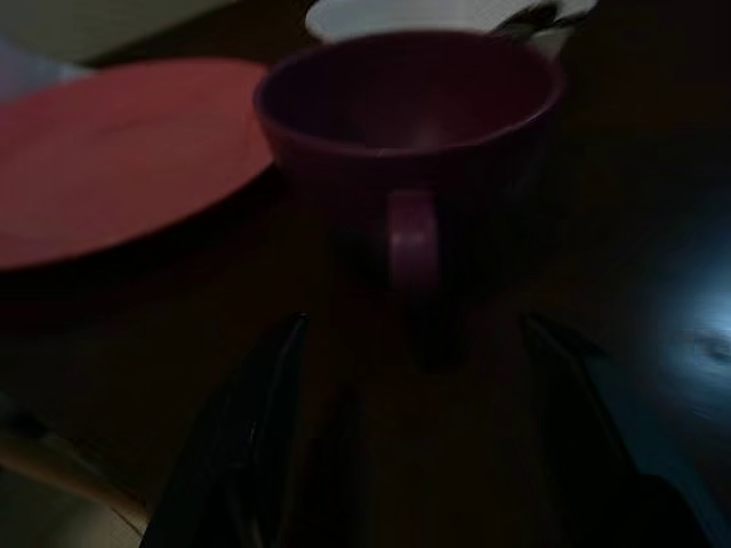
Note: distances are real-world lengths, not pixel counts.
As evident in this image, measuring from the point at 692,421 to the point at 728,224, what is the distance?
9.3cm

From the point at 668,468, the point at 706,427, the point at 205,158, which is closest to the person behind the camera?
the point at 668,468

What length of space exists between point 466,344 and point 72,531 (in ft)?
3.148

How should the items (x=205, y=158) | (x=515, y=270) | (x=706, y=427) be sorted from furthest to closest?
1. (x=205, y=158)
2. (x=515, y=270)
3. (x=706, y=427)

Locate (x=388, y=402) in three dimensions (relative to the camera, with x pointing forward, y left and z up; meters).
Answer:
(0.136, -0.007, -0.040)

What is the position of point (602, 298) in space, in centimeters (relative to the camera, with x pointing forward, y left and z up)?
(15.7, -8.1, -1.1)

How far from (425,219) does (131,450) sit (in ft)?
0.360

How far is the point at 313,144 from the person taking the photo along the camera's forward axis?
12.8 centimetres

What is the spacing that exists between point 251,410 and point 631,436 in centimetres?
6.0

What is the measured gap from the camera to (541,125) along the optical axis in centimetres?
13.6

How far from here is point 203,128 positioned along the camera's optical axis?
281mm

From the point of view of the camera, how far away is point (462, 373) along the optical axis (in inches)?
5.52

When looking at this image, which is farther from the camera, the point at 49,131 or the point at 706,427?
the point at 49,131

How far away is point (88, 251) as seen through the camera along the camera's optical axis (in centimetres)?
17.5

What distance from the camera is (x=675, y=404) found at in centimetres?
12.8

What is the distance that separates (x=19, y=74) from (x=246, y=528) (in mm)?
357

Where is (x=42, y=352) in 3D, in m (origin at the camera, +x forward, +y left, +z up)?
(0.167, 0.119, -0.031)

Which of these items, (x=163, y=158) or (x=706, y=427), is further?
(x=163, y=158)

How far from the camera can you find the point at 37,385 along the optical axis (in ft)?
0.516

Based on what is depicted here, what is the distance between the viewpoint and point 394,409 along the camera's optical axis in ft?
0.441

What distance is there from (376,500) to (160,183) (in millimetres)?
192

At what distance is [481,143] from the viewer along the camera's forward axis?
0.124m

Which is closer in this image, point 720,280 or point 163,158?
point 720,280
